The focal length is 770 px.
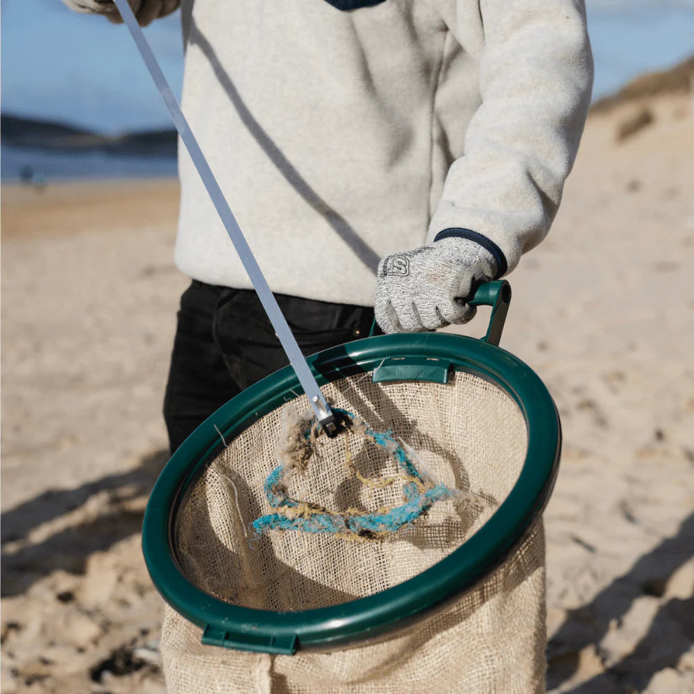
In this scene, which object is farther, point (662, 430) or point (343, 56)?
point (662, 430)

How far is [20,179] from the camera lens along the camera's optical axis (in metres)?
16.3

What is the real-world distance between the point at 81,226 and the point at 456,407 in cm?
962

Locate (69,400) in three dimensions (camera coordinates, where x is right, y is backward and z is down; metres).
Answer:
(-1.26, -3.47, 0.24)

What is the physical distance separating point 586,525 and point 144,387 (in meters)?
2.11

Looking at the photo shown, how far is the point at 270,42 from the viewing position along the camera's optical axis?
1169mm

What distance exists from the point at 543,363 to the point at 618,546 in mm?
1365

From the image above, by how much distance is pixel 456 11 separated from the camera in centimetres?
108

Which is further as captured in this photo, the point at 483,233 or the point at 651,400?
the point at 651,400

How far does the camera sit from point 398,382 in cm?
99

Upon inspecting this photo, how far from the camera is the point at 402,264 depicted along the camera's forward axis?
92 cm

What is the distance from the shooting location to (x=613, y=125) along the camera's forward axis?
16031 millimetres

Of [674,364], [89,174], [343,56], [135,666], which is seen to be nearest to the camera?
[343,56]

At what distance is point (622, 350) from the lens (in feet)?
11.4

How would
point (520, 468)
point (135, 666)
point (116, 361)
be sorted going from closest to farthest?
point (520, 468) → point (135, 666) → point (116, 361)

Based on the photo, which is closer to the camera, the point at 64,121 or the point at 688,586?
the point at 688,586

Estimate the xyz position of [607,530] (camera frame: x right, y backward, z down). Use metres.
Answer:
(0.75, -2.20, 0.53)

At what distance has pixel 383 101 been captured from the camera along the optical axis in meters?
1.16

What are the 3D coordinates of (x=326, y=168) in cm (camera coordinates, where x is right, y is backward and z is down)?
(-3, -118, -28)

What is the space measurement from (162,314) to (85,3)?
3.35 meters

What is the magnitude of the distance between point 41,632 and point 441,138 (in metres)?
1.55

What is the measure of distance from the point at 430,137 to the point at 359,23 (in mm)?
200

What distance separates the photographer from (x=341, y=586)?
1068mm
